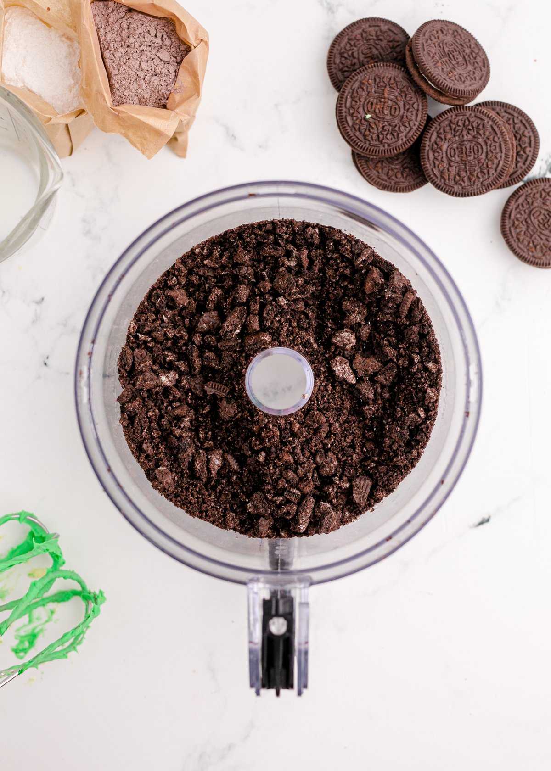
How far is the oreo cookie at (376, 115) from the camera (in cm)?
57.7
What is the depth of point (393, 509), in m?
0.567
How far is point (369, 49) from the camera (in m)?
0.584
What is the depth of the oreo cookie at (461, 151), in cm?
58.1
